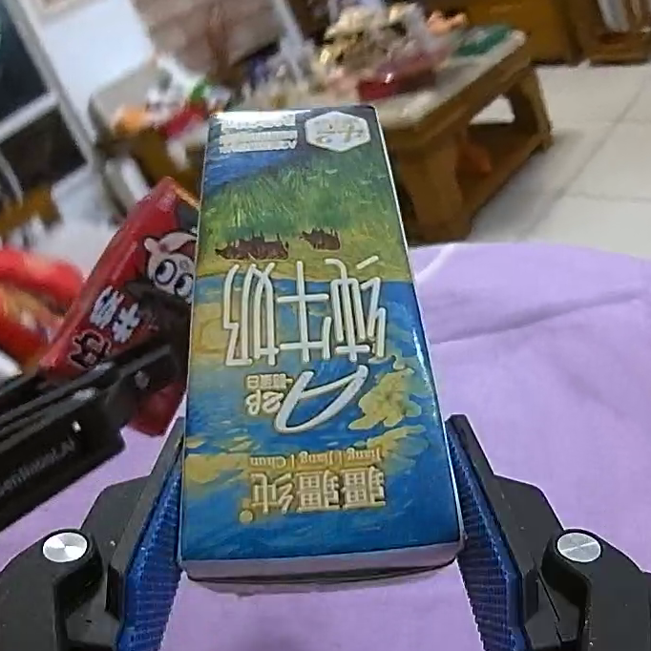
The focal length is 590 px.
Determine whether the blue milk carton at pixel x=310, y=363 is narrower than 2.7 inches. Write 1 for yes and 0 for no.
1
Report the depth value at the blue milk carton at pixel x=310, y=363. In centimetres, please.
11.0
